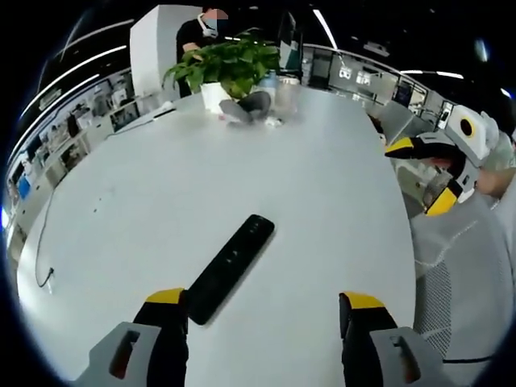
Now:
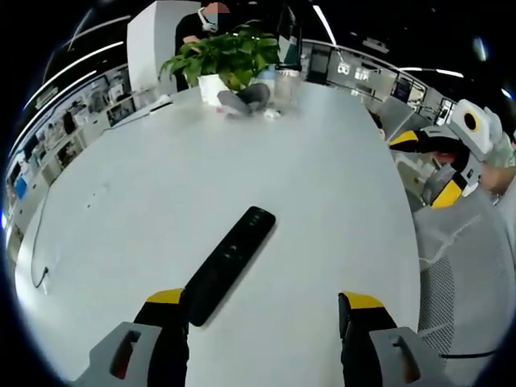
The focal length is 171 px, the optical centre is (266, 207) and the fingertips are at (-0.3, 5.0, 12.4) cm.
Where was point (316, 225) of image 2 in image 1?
[314, 231]
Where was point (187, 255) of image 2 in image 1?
[190, 261]
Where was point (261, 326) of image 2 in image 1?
[260, 326]
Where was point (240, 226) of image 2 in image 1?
[241, 233]
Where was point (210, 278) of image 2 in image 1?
[212, 281]
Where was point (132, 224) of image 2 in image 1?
[137, 229]
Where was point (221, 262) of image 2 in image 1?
[223, 267]
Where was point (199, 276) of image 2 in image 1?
[202, 279]
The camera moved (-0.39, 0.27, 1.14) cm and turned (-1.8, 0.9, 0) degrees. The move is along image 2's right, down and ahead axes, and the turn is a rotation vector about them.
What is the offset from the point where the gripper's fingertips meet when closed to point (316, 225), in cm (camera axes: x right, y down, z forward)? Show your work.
Match in image 1: (314, 231)
Lens distortion: small
Corrected for the turn = (314, 231) rotated by (1.8, -0.9, 0) degrees = (311, 225)
Parallax in x = 311 − 316 = -5 px, too small to triangulate
Estimated depth ≈ 21.5 cm
Right of the camera = (x − centre x) × depth / focal length = (316 − 266) × 21.5 / 171 = 6.3 cm
Down from the camera = (y − centre y) × depth / focal length = (225 − 207) × 21.5 / 171 = 2.3 cm
Offset = (right, down, depth) − fingertips = (6.3, 2.3, 21.5) − (-0.3, 5.0, 12.4) = (6.6, -2.7, 9.1) cm
Between the fingers? no
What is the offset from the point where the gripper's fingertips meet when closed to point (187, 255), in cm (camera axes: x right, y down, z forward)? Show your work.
Match in image 1: (190, 261)
Lens distortion: too large to triangulate
Estimated depth ≈ 17.8 cm
Right of the camera ≈ -9.2 cm
Down from the camera ≈ 5.6 cm
Offset = (right, down, depth) − fingertips = (-9.2, 5.6, 17.8) − (-0.3, 5.0, 12.4) = (-8.9, 0.6, 5.4) cm
Between the fingers? no
